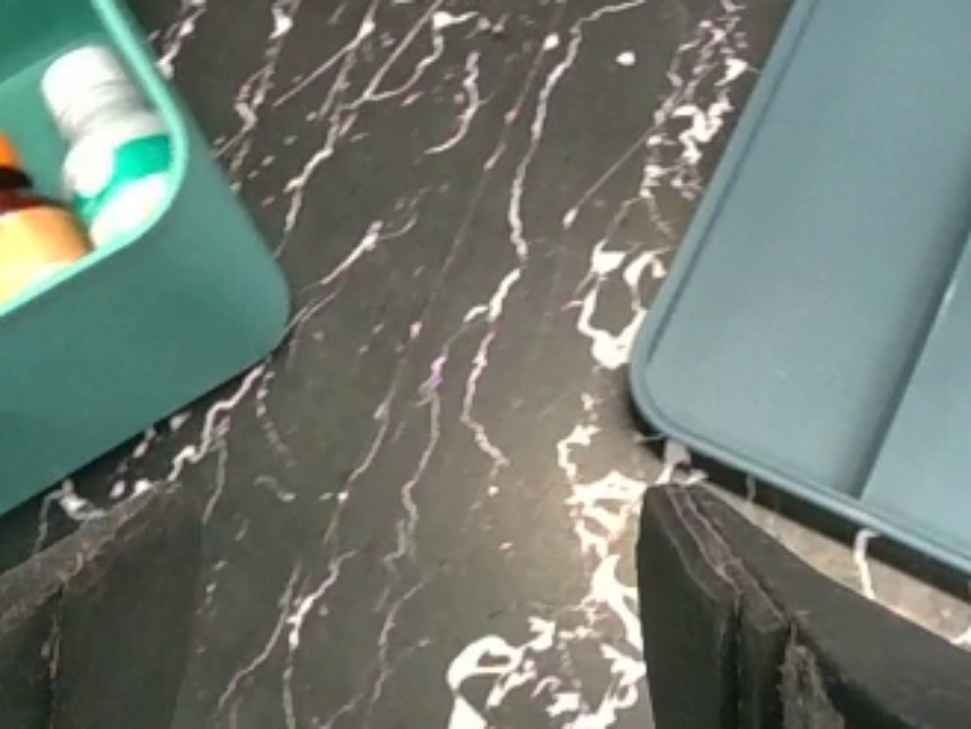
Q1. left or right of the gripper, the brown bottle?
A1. Left.

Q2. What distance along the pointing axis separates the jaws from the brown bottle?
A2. Approx. 6.9 inches.

